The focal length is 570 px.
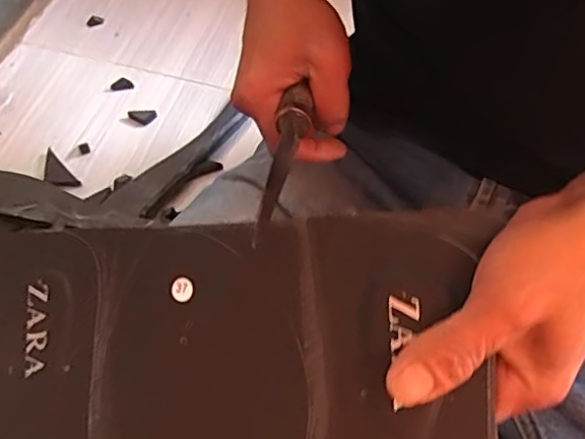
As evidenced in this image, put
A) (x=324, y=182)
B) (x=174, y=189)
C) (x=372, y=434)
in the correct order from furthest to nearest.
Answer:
1. (x=174, y=189)
2. (x=324, y=182)
3. (x=372, y=434)

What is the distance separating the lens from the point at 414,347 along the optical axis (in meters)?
0.230

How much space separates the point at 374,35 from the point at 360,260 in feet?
0.553

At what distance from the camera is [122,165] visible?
0.596 metres

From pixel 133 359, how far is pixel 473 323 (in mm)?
157

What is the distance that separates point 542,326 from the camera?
217mm

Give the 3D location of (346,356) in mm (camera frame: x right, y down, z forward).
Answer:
(24, 59, 248)

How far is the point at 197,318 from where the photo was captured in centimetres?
27.0

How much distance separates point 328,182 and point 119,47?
408 millimetres

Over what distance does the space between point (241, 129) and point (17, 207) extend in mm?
226

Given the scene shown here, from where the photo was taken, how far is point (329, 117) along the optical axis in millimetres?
334

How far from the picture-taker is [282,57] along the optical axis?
1.047 ft

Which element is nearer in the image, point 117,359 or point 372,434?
point 372,434

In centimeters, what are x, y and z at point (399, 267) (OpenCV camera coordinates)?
(4.7, 2.1, 24.5)

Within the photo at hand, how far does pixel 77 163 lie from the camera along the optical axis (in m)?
0.599

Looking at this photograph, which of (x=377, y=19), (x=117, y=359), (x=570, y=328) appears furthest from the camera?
(x=377, y=19)

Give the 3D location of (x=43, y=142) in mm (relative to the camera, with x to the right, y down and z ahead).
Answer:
(-259, -81, 609)

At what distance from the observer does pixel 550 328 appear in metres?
0.216

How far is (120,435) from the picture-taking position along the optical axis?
26.9 centimetres

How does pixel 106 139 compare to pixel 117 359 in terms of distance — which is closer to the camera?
pixel 117 359

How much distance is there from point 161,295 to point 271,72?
13.6 centimetres

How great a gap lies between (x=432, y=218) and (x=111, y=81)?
507 millimetres

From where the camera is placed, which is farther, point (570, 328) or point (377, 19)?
point (377, 19)
